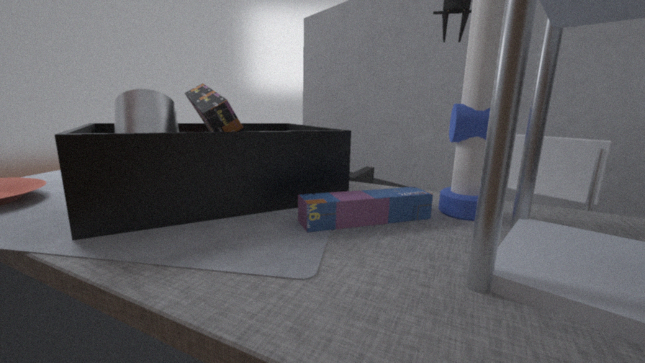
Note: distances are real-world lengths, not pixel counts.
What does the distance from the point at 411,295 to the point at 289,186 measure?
0.262 metres

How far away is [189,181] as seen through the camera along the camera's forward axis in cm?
40.4

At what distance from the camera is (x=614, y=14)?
31.4 centimetres

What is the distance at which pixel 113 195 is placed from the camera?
0.365 metres

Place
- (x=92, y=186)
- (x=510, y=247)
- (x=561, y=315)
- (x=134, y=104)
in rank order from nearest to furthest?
(x=561, y=315), (x=510, y=247), (x=92, y=186), (x=134, y=104)

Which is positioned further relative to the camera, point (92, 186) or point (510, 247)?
point (92, 186)

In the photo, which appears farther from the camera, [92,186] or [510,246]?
[92,186]

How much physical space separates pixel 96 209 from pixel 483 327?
409 mm

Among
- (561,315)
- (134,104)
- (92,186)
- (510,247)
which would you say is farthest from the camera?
(134,104)

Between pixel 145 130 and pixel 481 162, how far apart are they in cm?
48.3

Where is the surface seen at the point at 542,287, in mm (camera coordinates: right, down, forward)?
(179, 86, 252)

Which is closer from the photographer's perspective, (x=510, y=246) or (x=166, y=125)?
(x=510, y=246)

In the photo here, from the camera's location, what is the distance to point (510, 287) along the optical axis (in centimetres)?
26.3

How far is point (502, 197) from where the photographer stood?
25.2cm

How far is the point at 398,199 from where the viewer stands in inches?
16.81

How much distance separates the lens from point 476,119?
43.0 centimetres

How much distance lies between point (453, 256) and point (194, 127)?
52.8 centimetres

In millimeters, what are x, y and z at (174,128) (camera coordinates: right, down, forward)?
(-228, -82, 479)

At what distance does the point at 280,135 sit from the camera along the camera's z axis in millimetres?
452

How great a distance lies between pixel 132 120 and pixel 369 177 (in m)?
2.459

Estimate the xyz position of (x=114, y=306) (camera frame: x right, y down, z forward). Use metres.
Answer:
(-0.177, 0.106, 0.265)

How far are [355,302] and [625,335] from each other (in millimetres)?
191

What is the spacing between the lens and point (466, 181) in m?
0.456
